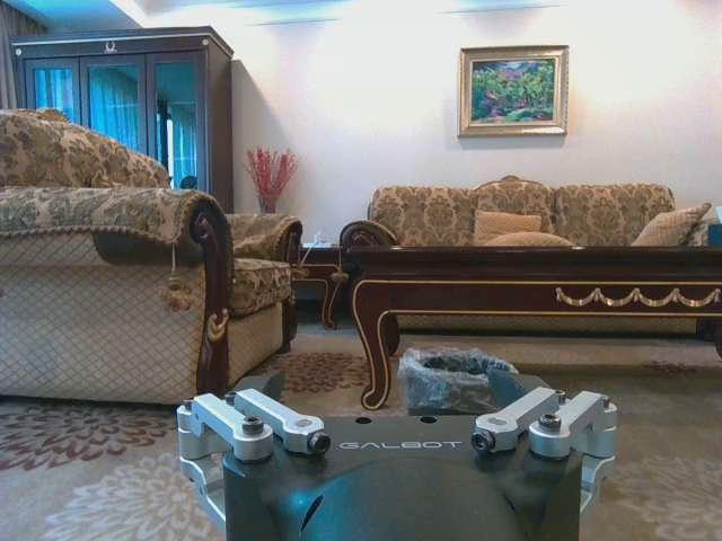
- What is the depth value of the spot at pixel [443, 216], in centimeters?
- around 318 centimeters
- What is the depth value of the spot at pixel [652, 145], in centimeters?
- around 329 centimeters
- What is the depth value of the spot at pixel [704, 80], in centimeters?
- around 323 centimeters
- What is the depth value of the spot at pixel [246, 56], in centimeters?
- around 360 centimeters
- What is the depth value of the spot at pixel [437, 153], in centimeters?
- around 348 centimeters
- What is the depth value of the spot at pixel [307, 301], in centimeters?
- around 346 centimeters
